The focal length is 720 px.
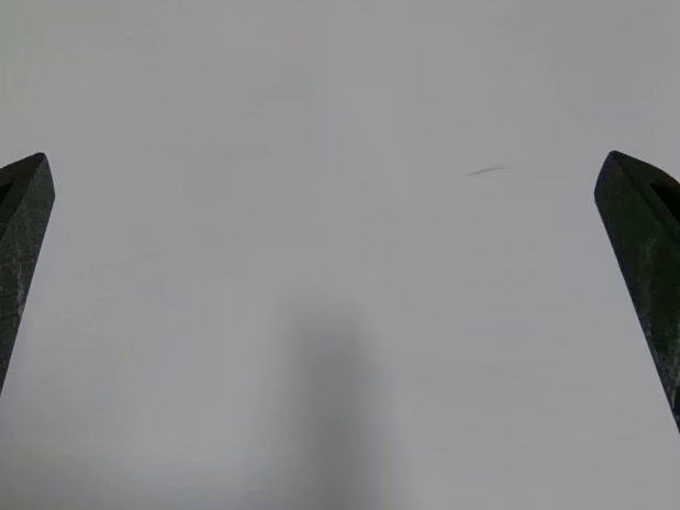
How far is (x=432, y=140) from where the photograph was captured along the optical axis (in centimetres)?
27.7

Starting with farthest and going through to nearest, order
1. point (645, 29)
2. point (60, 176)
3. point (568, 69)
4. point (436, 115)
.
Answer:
1. point (645, 29)
2. point (568, 69)
3. point (436, 115)
4. point (60, 176)

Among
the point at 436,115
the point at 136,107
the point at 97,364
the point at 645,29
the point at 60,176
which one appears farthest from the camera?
the point at 645,29

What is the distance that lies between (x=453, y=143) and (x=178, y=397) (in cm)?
14.7

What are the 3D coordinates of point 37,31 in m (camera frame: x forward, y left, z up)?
(0.256, 0.115, 0.085)

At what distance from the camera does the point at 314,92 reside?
0.903ft

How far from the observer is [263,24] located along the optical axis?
29.1 cm

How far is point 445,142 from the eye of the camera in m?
0.279

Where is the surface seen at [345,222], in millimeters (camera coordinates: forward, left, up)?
(242, -1, 11)

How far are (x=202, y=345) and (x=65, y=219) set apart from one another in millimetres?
60

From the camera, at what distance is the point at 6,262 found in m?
0.094

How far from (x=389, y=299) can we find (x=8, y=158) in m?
0.131

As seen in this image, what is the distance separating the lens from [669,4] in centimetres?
38.3

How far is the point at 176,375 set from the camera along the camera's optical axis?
0.642 ft

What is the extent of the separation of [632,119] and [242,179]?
17.9cm

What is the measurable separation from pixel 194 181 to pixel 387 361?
0.280 feet

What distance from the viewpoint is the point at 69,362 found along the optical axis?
0.189 metres

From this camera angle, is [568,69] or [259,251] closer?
[259,251]

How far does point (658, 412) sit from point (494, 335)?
2.12 inches

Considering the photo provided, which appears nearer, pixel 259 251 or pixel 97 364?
pixel 97 364

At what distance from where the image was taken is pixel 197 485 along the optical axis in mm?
181

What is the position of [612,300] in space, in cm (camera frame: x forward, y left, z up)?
(25.5, -9.1, -1.5)

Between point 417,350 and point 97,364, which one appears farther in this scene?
point 417,350
